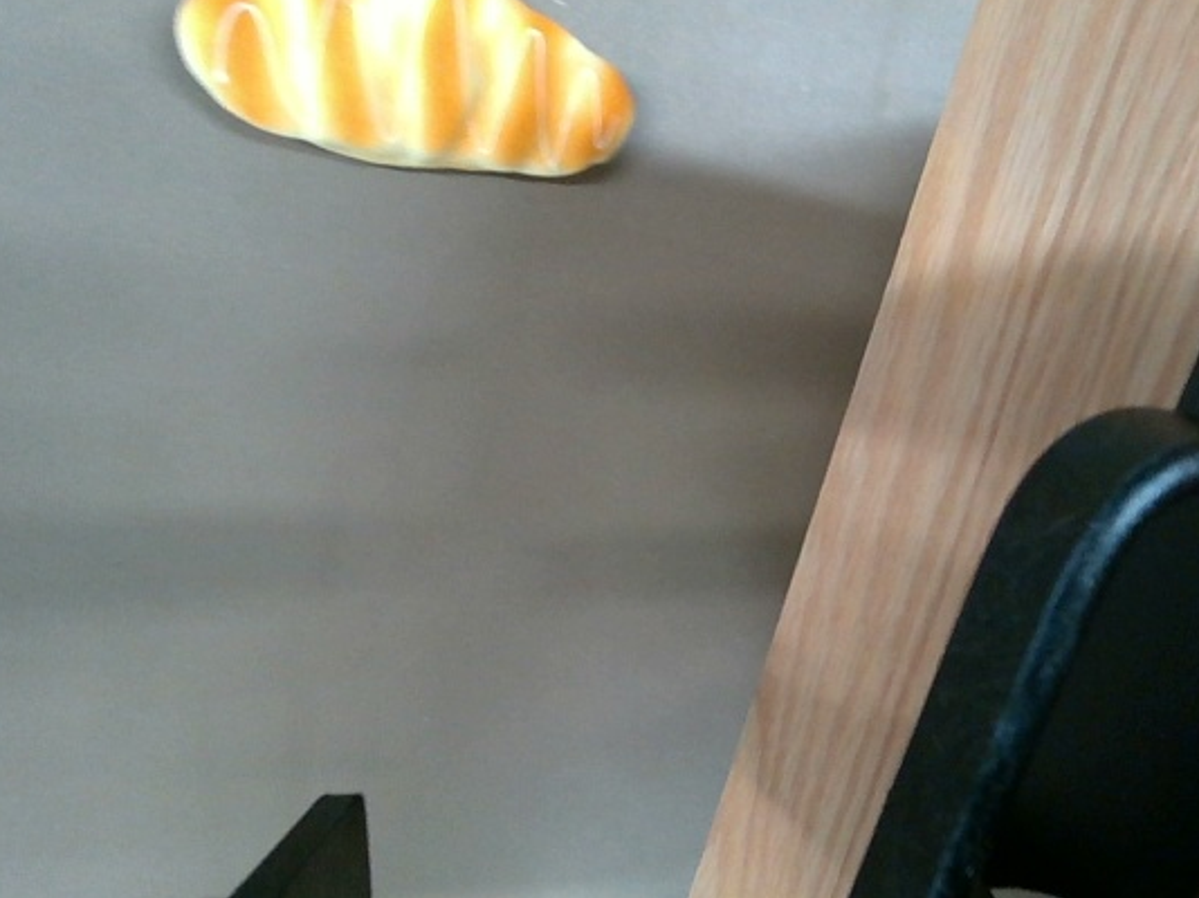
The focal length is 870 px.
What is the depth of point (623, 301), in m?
0.337
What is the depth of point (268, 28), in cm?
24.3
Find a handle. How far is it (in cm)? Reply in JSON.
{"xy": [1126, 652], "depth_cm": 11.6}
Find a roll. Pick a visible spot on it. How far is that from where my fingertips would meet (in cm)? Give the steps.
Where the fingertips would meet: pixel (618, 763), depth ≈ 16.3 cm
Roll: pixel (403, 59), depth ≈ 25.4 cm
Ahead = object depth - fingertip depth = 25.4 - 16.3 = 9.1 cm
Right of the fingertips ≈ -7.0 cm
Down from the fingertips ≈ -17.7 cm
Total distance = √(ahead² + right² + down²) = √(9.1² + (-7.0)² + (-17.7)²) = 21.1 cm
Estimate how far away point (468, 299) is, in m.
0.317
